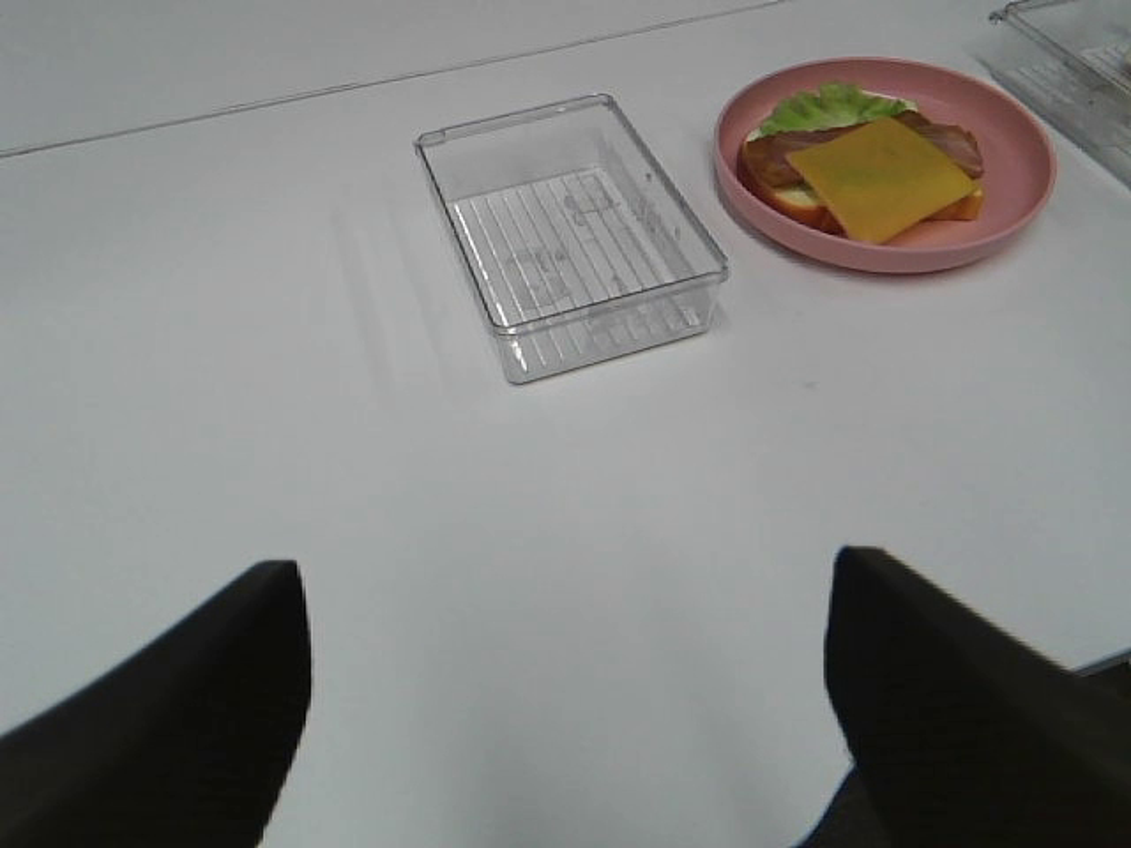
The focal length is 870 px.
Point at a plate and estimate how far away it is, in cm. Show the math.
Location: (1018, 159)
Opposite edges: (714, 154), (1054, 177)
Apparent size = √((1054 − 714)² + (177 − 154)²) = 341 px
True size ≈ 20.4 cm
Distance = focal length × true size ÷ apparent size = 870 × 20.4 ÷ 341 = 52.0 cm
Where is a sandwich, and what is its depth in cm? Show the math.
Location: (845, 159)
Opposite edges: (753, 132), (983, 200)
Apparent size = √((983 − 753)² + (200 − 132)²) = 240 px
True size ≈ 14.8 cm
Distance = focal length × true size ÷ apparent size = 870 × 14.8 ÷ 240 = 53.6 cm
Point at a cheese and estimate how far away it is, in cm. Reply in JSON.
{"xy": [880, 177], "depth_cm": 54.0}
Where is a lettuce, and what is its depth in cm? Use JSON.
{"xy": [838, 105], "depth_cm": 59.6}
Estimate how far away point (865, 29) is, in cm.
71.9
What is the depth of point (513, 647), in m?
0.376
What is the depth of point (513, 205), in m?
0.581
